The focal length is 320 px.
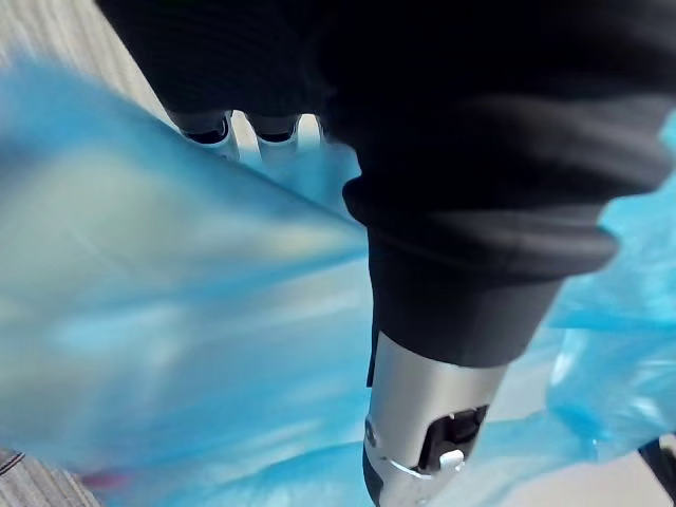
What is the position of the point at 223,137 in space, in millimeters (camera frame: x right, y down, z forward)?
(-47, -48, 123)

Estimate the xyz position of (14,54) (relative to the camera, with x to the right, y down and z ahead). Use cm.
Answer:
(-19.4, -12.2, 18.2)

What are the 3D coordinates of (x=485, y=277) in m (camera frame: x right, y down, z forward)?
(0.029, 0.003, 0.067)

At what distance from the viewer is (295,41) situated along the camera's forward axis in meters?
0.07

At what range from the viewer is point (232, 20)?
0.214ft

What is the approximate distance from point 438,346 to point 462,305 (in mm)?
14

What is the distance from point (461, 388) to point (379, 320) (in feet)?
0.09

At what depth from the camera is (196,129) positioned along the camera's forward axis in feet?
0.37

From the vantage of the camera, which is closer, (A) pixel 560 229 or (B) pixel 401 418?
(A) pixel 560 229

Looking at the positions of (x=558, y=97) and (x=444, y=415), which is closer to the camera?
(x=558, y=97)

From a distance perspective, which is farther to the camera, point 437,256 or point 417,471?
point 417,471

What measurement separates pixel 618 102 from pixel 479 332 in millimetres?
50

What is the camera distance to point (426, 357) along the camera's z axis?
0.274 ft

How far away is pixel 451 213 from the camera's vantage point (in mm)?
65

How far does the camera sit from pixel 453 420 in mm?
88

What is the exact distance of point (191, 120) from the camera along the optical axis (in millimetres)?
107

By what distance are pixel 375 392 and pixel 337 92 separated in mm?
84

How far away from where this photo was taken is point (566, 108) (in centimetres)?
5.2

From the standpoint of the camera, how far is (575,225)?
0.201ft

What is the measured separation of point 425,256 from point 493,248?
0.01m
